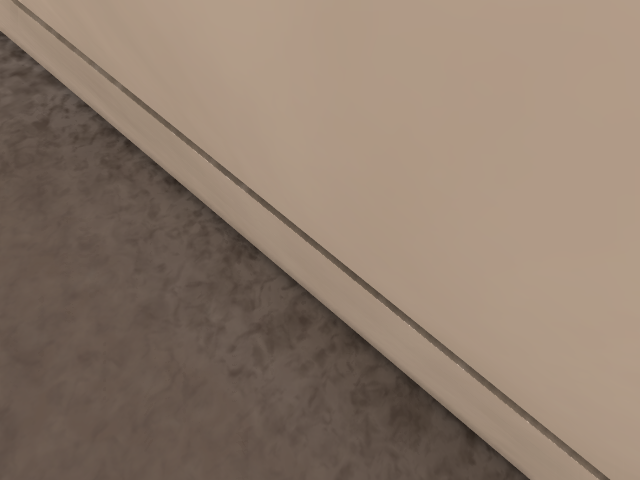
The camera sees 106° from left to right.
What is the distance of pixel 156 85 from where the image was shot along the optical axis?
0.684 feet

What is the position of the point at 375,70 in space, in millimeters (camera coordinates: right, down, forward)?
(18, -55, 78)

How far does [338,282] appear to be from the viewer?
0.970 feet

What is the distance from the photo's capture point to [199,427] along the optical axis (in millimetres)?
404

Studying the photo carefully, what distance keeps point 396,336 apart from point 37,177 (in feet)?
2.546

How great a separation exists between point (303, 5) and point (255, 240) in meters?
0.408

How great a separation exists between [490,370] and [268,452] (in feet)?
1.304

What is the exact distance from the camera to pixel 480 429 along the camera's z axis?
0.394m

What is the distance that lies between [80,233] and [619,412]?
29.26 inches

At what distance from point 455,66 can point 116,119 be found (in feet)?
2.067

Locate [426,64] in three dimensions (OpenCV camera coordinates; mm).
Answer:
(30, -49, 67)

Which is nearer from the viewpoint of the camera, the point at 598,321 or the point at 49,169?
the point at 598,321

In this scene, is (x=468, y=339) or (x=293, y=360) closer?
(x=468, y=339)

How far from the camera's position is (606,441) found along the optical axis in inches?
6.17

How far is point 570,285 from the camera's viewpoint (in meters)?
0.089

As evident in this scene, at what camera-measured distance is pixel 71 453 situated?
37.4 cm

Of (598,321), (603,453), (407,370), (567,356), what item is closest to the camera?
(598,321)

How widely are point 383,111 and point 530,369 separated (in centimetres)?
18.2

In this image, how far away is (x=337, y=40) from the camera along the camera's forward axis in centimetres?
7.9

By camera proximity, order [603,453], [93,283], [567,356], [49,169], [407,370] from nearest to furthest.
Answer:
[567,356] → [603,453] → [407,370] → [93,283] → [49,169]

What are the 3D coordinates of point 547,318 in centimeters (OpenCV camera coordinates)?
(10.4, 3.6, 10.9)

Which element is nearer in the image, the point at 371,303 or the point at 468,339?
the point at 468,339

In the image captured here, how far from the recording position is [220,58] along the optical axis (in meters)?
0.125
